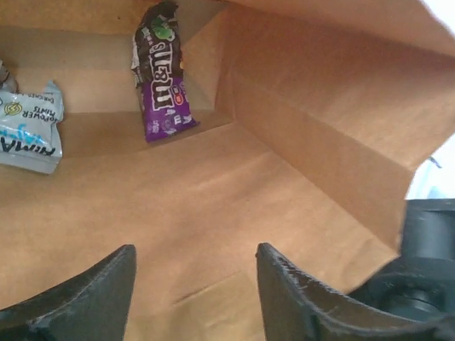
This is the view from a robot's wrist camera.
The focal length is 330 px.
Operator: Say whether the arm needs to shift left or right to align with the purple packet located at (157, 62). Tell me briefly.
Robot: From what I can see, left.
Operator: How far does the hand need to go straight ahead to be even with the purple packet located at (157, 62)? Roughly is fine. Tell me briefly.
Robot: About 22 centimetres along the axis.
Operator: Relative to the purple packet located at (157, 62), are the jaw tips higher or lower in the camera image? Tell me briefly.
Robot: The jaw tips are lower in the camera image.
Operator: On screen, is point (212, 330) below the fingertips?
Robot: Yes.
